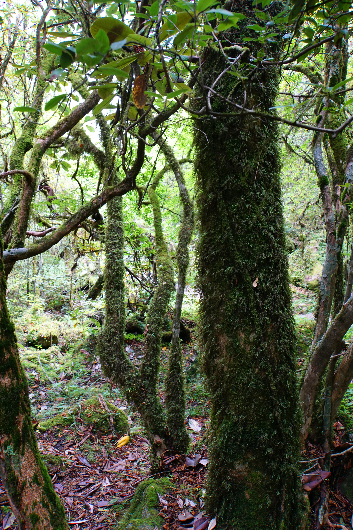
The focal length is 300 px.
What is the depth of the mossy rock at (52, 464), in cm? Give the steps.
Edge pixels: (41, 454), (65, 469)
Real size ~ 29.5 cm
Size in the image = sqrt((65 - 41)**2 + (469 - 454)**2) = 28 px
Depth = focal length * real size / size in the image = 300 * 29.5 / 28 = 316.1 cm
